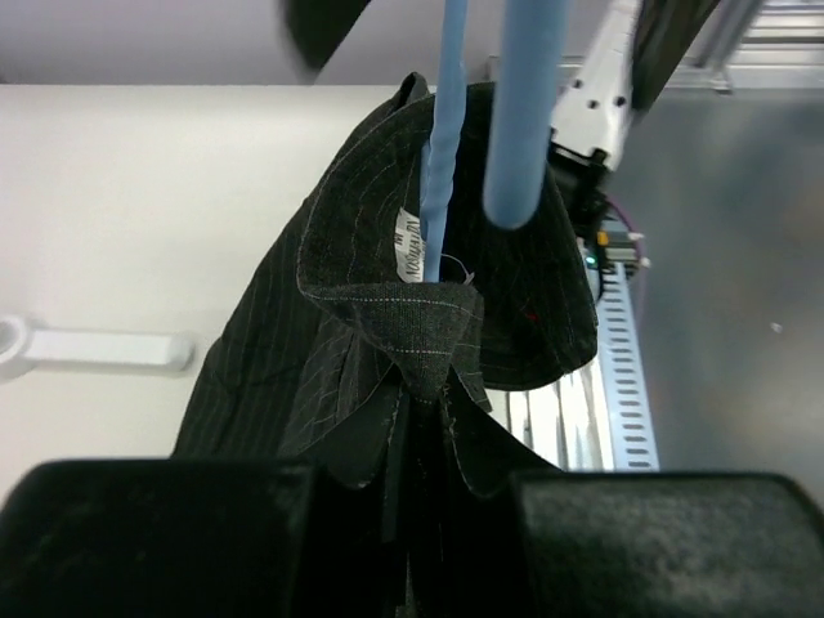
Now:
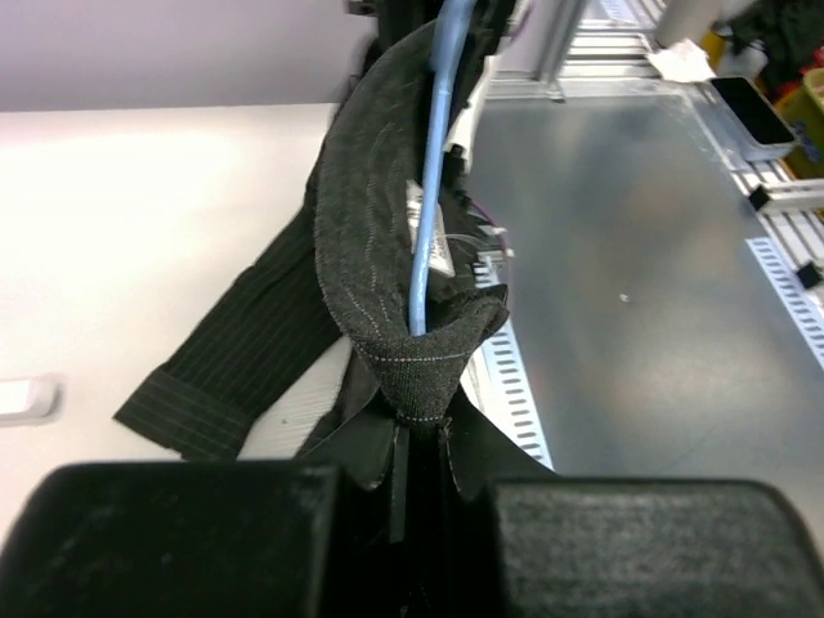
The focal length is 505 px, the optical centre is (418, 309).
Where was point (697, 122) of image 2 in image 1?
out of view
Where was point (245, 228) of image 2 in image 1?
hidden
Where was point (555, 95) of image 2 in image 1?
[720, 86]
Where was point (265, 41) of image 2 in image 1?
[410, 20]
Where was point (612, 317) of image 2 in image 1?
[756, 347]
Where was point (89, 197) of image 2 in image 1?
[234, 169]
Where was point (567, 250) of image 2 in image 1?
[711, 265]
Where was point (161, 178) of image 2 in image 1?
[298, 154]
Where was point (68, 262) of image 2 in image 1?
[212, 229]
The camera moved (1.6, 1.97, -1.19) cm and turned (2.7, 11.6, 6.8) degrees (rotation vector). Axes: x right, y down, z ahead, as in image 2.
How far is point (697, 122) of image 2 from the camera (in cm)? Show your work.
Same point in image 1: out of view, so can't triangulate
Depth ≈ 75.4 cm
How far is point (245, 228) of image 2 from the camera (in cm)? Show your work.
Same point in image 1: hidden, so can't triangulate
Depth ≈ 56.6 cm
